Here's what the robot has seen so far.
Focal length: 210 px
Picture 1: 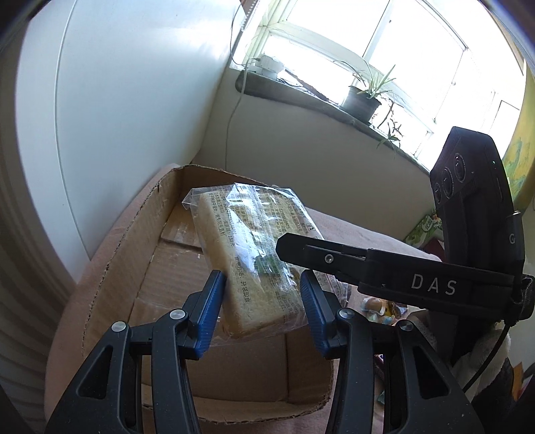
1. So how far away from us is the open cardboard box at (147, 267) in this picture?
187mm
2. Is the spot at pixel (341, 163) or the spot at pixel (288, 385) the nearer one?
The spot at pixel (288, 385)
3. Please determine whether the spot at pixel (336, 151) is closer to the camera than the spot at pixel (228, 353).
No
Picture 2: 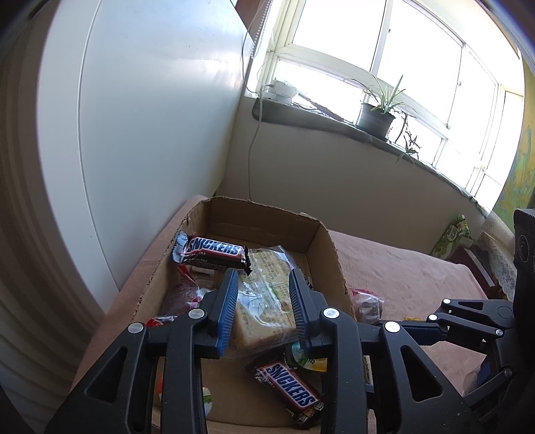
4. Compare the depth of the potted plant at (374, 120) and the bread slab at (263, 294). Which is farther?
The potted plant
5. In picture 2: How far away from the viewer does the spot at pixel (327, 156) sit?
669mm
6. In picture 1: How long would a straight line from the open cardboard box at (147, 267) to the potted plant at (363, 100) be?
807mm
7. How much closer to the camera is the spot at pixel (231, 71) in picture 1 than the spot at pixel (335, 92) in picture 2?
603mm
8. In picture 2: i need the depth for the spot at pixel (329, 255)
234mm
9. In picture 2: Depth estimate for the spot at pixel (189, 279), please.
167mm
